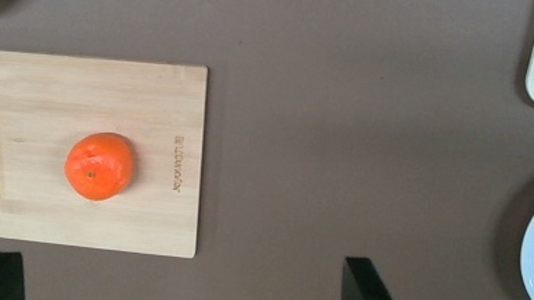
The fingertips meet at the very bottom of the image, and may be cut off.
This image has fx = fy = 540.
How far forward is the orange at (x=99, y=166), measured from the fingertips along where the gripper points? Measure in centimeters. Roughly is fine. Looks like 42 centimeters.
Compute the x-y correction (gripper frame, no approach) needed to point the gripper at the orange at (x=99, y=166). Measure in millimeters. The gripper should go 120 millimeters left and 67 millimeters down.
